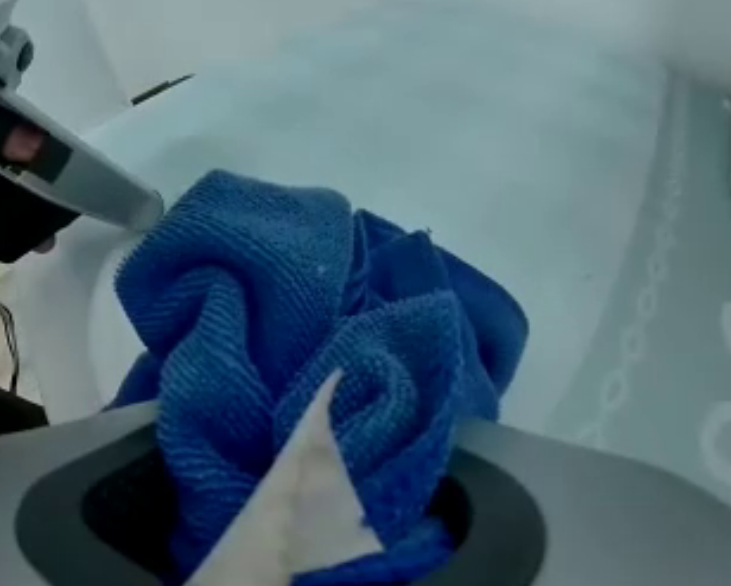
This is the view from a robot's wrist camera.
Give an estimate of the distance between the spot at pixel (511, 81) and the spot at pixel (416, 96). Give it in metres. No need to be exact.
0.09 metres
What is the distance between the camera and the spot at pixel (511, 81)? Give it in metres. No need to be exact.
0.29 metres
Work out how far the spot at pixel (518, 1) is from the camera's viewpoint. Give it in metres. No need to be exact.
0.36 metres
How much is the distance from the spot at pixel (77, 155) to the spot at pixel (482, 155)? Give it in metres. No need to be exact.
0.25 metres
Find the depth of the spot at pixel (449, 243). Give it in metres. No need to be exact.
0.20 metres
